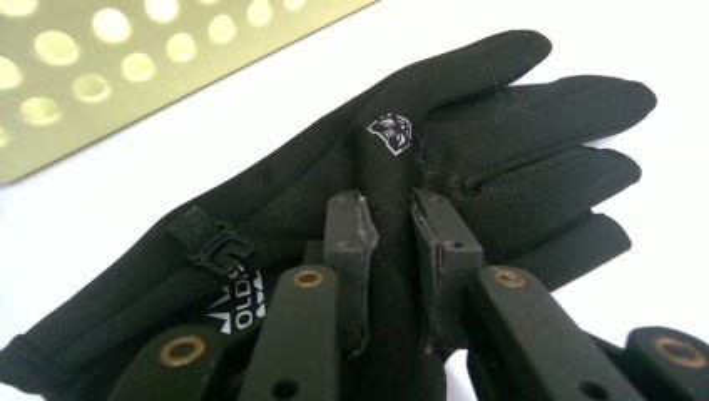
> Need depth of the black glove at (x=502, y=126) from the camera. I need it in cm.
12
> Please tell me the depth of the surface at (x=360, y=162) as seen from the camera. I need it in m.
0.10
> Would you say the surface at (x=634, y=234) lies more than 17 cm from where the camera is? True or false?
False
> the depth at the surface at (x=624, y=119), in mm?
121
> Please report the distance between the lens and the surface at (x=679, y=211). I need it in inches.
5
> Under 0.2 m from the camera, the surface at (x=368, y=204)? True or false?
True
